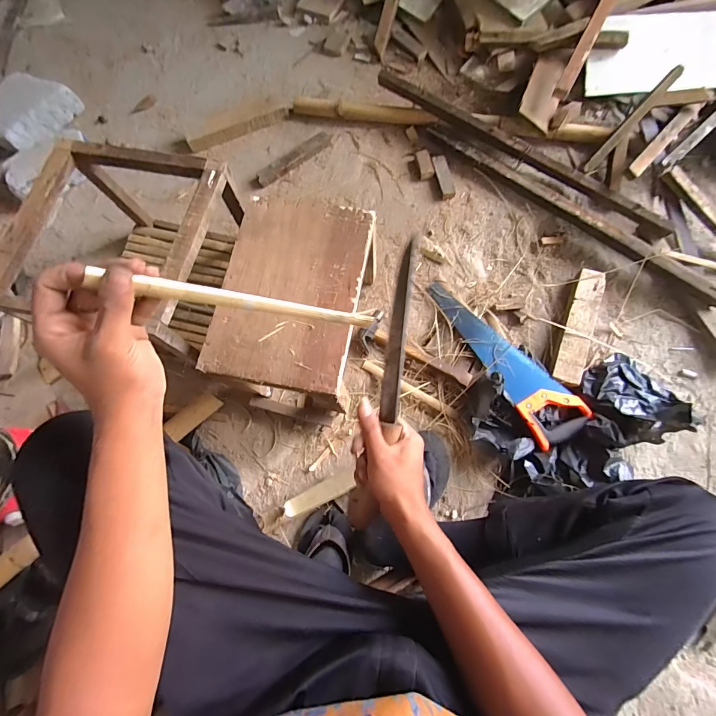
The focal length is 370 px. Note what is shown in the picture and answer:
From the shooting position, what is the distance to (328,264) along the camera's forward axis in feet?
2.000

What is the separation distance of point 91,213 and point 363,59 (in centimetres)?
83.4

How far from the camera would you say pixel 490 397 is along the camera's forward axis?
73.2 centimetres

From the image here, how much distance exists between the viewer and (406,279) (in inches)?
18.46

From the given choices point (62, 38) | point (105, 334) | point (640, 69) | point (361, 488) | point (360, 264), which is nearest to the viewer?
point (105, 334)

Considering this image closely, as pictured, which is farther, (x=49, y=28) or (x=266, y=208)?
(x=49, y=28)

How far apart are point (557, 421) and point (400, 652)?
22.27 inches

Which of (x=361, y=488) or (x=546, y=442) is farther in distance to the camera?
(x=546, y=442)

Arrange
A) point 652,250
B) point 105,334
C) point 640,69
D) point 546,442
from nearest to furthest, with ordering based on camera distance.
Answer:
point 105,334
point 546,442
point 652,250
point 640,69

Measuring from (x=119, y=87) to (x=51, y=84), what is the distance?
0.516ft

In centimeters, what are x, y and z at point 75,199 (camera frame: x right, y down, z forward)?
(-72.6, -40.8, 95.3)

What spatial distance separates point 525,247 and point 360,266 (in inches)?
18.65

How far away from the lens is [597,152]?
2.823 ft

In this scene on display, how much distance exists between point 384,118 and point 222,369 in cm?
77.2

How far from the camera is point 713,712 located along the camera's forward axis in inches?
24.45

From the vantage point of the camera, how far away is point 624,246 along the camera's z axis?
81.5cm

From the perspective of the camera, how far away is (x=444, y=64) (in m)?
0.990

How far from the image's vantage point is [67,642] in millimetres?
278

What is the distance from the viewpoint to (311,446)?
2.524 feet

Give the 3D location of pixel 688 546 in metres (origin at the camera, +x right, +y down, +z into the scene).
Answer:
(0.380, 0.217, 0.427)

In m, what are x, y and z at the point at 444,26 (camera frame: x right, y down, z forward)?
(0.232, -0.889, 0.993)

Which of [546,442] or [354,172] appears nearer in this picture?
[546,442]

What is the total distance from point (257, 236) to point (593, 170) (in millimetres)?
780
